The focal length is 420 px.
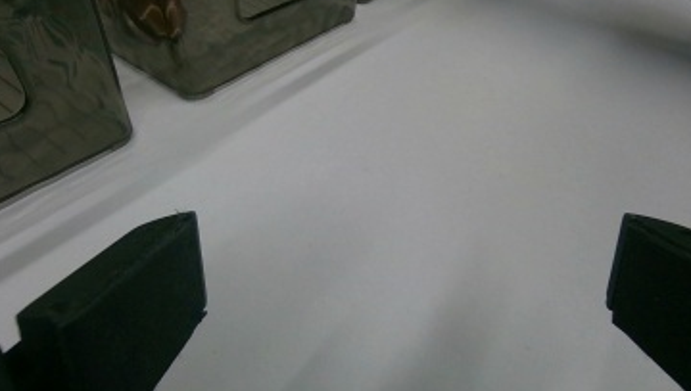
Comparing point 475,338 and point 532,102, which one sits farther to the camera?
point 532,102

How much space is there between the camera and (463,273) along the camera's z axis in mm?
163

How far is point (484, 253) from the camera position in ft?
0.559

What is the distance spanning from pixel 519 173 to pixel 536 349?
94 millimetres

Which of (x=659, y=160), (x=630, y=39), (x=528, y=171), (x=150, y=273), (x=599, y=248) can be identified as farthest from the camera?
(x=630, y=39)

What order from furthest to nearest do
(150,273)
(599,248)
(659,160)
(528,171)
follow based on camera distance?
(659,160)
(528,171)
(599,248)
(150,273)

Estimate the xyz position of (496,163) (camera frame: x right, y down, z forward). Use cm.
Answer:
(7.8, -1.6, 21.1)

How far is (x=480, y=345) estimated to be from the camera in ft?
0.469

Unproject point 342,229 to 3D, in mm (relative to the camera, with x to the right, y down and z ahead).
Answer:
(-1, 14, 172)

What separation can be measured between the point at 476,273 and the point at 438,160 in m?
0.066

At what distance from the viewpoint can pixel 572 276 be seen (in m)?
0.167

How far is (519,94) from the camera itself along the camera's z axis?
0.259 metres

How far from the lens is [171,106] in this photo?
8.38 inches

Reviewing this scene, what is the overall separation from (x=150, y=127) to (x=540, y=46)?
277mm

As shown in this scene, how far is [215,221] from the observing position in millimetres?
168

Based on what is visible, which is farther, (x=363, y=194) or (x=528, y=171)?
(x=528, y=171)

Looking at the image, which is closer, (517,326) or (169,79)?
(517,326)

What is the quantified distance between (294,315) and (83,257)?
0.078m

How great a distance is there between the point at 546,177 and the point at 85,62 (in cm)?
21.0

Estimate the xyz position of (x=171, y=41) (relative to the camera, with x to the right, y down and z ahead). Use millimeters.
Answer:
(-80, -71, 195)

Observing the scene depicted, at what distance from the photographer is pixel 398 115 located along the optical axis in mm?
230

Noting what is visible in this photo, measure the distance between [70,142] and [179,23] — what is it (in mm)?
69

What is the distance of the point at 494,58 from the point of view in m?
0.288
